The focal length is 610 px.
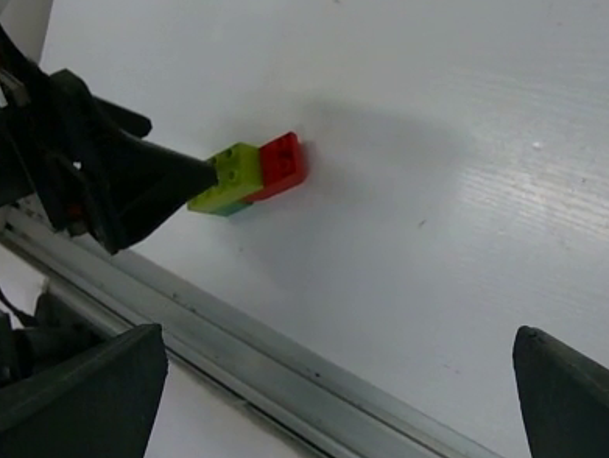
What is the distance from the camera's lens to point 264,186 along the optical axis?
442 mm

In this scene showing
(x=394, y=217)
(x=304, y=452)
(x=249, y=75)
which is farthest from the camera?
(x=249, y=75)

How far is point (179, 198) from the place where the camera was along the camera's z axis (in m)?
0.375

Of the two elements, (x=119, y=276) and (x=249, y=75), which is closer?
(x=249, y=75)

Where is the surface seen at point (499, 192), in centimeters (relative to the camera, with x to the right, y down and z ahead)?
(11.1, -2.1, 34.2)

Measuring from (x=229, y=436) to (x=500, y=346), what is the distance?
228mm

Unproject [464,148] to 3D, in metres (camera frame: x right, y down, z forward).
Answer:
(0.096, -0.048, 0.360)

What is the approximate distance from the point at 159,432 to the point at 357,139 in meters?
0.297

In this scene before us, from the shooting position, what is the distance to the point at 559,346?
0.120 metres

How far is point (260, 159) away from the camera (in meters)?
0.447

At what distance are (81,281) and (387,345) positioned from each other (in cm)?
38.1

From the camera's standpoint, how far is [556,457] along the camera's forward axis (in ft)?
0.359

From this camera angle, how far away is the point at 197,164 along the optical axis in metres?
0.379

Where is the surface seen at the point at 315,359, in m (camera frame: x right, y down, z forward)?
(0.008, 0.091, 0.423)

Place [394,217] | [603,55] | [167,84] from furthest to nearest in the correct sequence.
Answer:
1. [167,84]
2. [394,217]
3. [603,55]

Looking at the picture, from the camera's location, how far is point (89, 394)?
0.366 ft

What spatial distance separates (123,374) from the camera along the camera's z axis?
127 millimetres

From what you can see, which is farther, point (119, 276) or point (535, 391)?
point (119, 276)

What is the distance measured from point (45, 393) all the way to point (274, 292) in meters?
0.353

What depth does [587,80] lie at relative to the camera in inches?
12.41

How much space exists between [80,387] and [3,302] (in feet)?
2.142

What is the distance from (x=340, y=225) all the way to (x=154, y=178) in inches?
4.98

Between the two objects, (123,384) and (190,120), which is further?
(190,120)
